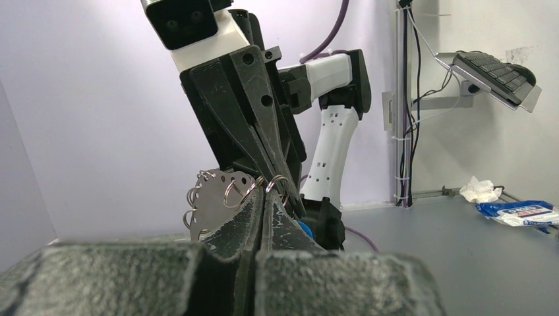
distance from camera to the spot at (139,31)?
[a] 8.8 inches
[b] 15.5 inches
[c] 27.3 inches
c
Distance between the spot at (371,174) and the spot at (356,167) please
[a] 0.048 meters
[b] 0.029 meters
a
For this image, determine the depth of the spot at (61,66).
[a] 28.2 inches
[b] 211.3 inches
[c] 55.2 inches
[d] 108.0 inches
a
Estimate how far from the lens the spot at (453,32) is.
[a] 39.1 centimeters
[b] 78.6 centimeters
b
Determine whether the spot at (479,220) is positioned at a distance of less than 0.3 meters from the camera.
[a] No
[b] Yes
a
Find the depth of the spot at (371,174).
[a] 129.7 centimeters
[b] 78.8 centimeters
b
